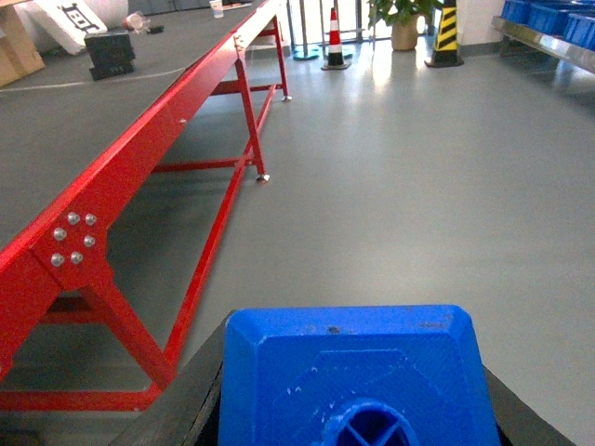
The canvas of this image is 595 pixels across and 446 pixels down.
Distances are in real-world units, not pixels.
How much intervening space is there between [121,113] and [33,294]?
1.864 feet

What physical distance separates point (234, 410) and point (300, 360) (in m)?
0.01

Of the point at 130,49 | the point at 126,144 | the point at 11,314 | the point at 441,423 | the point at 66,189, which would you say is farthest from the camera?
the point at 130,49

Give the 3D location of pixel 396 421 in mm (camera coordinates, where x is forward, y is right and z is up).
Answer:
(59, 14, -30)

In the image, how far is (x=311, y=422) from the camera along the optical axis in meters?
0.06

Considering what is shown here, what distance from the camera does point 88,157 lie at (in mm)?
736

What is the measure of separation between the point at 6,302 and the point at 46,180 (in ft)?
0.92

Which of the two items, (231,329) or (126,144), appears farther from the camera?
(126,144)

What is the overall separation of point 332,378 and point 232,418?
0.02m

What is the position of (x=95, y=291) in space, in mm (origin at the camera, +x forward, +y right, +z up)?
(645, -363, -102)

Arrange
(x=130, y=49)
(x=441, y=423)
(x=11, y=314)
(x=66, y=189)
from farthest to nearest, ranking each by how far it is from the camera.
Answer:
(x=130, y=49) → (x=66, y=189) → (x=11, y=314) → (x=441, y=423)

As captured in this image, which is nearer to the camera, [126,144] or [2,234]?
[2,234]

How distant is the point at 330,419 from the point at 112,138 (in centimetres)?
88.4

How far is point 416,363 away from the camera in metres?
0.06

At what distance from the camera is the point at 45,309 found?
1.759 ft

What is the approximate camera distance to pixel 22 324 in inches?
19.62

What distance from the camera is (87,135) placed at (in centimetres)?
83.7

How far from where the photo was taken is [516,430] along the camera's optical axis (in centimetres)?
6.3

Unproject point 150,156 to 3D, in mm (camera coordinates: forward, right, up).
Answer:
(874, -363, 179)

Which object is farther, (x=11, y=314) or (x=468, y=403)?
(x=11, y=314)

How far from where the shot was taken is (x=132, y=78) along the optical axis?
1.20 metres

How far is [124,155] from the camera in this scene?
766 mm

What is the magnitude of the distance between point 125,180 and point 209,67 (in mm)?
751
